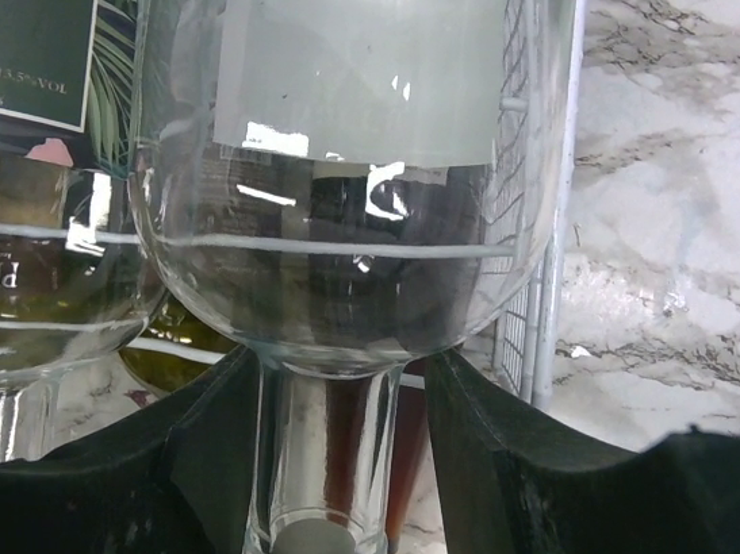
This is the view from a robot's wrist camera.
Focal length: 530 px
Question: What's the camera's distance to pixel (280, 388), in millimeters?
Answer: 129 mm

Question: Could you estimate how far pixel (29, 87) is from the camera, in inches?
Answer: 4.0 in

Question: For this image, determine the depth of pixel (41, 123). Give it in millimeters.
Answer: 104 mm

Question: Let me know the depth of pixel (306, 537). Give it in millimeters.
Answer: 126 mm

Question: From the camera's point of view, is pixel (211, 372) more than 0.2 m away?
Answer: No

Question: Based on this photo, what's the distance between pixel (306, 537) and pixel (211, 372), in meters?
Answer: 0.047 m

